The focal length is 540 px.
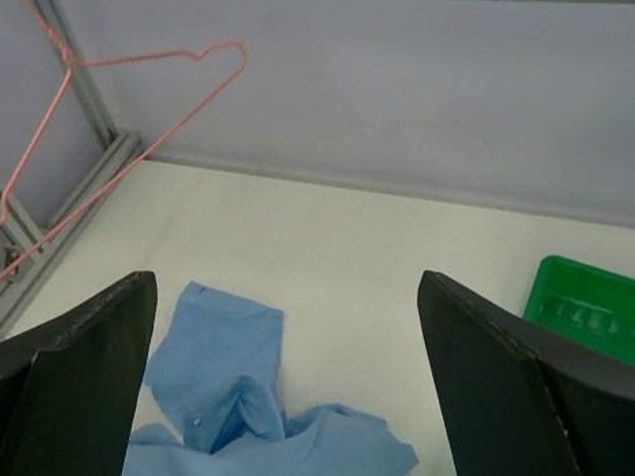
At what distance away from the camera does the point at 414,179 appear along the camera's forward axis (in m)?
0.89

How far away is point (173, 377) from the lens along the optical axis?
2.291 feet

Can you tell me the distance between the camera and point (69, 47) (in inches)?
34.35

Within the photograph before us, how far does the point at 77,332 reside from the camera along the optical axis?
0.322 ft

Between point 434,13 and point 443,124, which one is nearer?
point 434,13

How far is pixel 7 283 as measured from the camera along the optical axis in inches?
31.42

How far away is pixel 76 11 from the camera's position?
0.82 metres

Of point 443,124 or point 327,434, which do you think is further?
point 443,124

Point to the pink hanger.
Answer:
(124, 63)

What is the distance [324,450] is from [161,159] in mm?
717

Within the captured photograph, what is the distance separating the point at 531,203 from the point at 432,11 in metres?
0.35

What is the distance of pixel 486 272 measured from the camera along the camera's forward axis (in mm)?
774

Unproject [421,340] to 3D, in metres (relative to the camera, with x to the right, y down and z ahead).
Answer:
(0.135, 0.133, 0.712)

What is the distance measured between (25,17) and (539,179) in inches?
32.36

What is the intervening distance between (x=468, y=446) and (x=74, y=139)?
0.98 metres

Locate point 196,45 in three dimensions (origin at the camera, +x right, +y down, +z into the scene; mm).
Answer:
(-186, -296, 808)

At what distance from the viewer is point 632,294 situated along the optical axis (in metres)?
0.68

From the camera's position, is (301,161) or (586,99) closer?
(586,99)
